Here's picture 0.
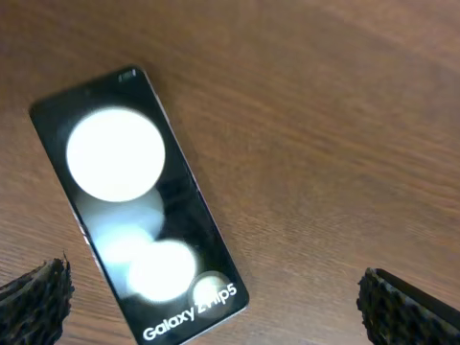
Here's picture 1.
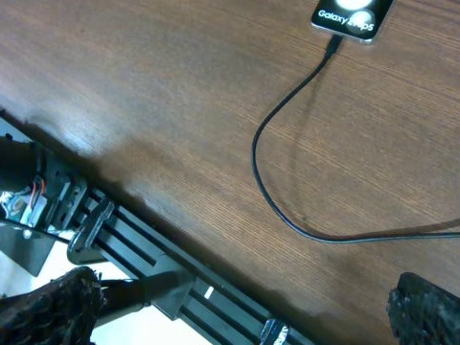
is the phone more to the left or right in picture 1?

Right.

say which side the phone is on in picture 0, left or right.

Left.

